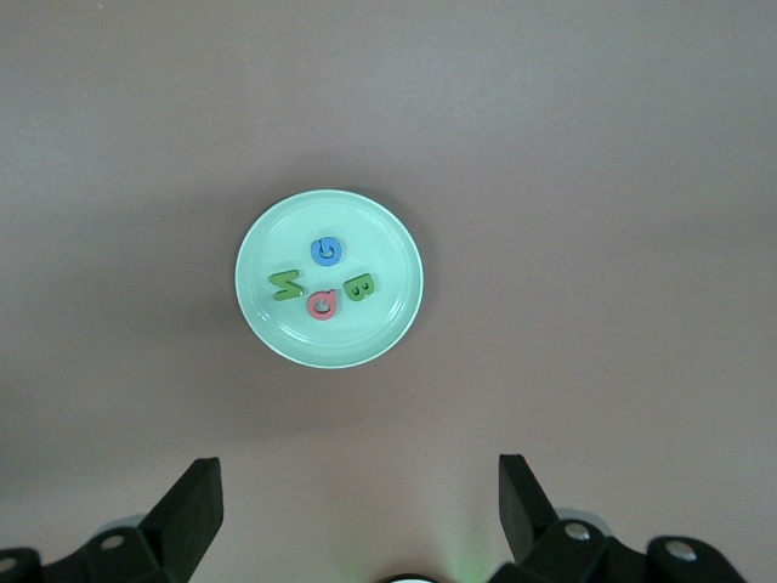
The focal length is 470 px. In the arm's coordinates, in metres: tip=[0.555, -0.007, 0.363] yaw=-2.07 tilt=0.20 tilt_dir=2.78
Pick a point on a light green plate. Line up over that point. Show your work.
Light green plate: pixel (379, 248)
Going straight down, the gripper lands at: (368, 245)
Error right in the image ≈ 0.012 m
Error up in the image ≈ -0.004 m
Image right, in the arm's axes = (cos(yaw), sin(yaw)) = (cos(-2.07), sin(-2.07)) = (-0.479, -0.878)
Image up, in the arm's axes = (-sin(yaw), cos(yaw)) = (0.878, -0.479)
Move = error right · image right + error up · image up = 0.012 · (-0.479, -0.878) + (-0.004) · (0.878, -0.479) = (-0.009, -0.009) m
Target = tip + move = (0.555, -0.007) + (-0.009, -0.009) = (0.546, -0.016) m
Distance to move = √((-0.009)² + (-0.009)²) = 0.013 m
Already lined up (within 0.02 m)? 0.013 < 0.02, so yes
